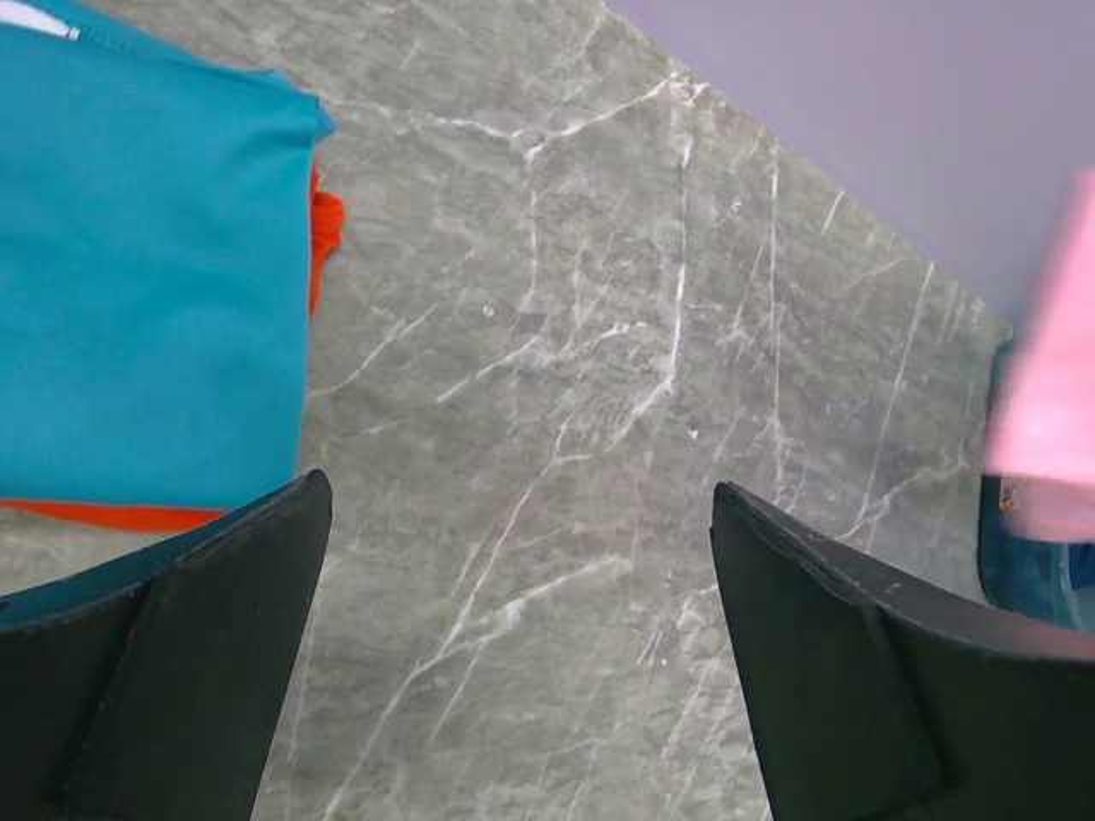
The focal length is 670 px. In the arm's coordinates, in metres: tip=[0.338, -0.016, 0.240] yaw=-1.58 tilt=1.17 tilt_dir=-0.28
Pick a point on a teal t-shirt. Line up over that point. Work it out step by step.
Teal t-shirt: at (137, 255)
Spot straight below the gripper: (299, 527)
Offset right in the image ≈ -0.083 m
Offset up in the image ≈ 0.090 m
Image right, in the arm's axes = (cos(yaw), sin(yaw)) = (cos(-1.58), sin(-1.58)) = (-0.009, -1.000)
Image up, in the arm's axes = (-sin(yaw), cos(yaw)) = (1.000, -0.009)
Move = offset right * image right + offset up * image up = -0.083 * (-0.009, -1.000) + 0.090 * (1.000, -0.009) = (0.091, 0.082) m
New position = tip + move = (0.338, -0.016) + (0.091, 0.082) = (0.429, 0.066) m
Length of the move = sqrt(0.091^2 + 0.082^2) = 0.122 m
Lined up to begin with (within 0.02 m)? 0.122 >= 0.02, so no
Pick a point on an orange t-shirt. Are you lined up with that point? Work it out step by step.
Orange t-shirt: at (325, 223)
Spot straight below the gripper: (299, 527)
Offset right in the image ≈ -0.004 m
Offset up in the image ≈ 0.155 m
Image right, in the arm's axes = (cos(yaw), sin(yaw)) = (cos(-1.58), sin(-1.58)) = (-0.009, -1.000)
Image up, in the arm's axes = (-sin(yaw), cos(yaw)) = (1.000, -0.009)
Move = offset right * image right + offset up * image up = -0.004 * (-0.009, -1.000) + 0.155 * (1.000, -0.009) = (0.155, 0.003) m
New position = tip + move = (0.338, -0.016) + (0.155, 0.003) = (0.493, -0.013) m
Length of the move = sqrt(0.155^2 + 0.003^2) = 0.155 m
Lined up (within 0.02 m)? 0.155 >= 0.02, so no
